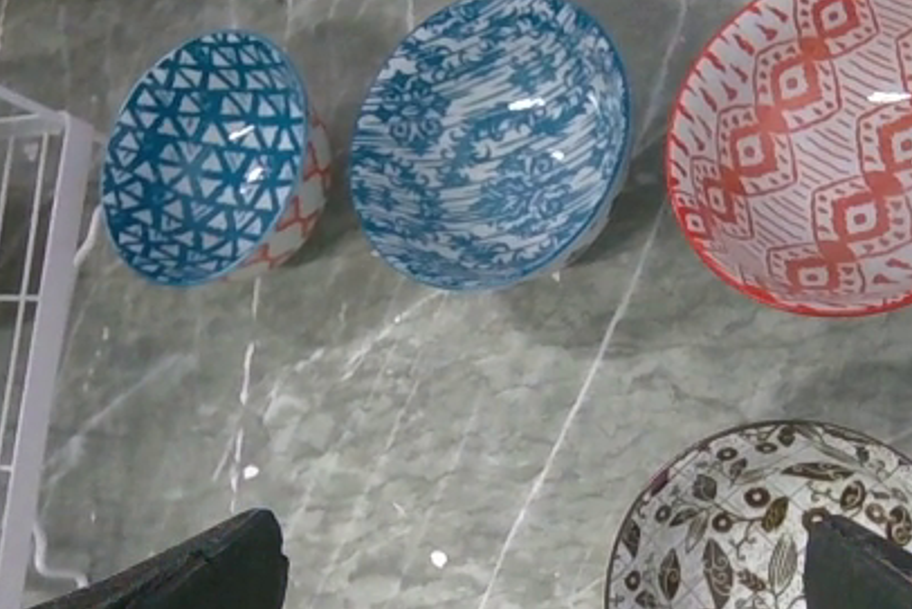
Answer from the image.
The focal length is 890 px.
To get the blue bowl at x=203, y=169 more centred, should the arm rotate the camera a bit right?

no

Should the operator aim the camera further right or left to frame the blue bowl at x=203, y=169 in the middle?

left

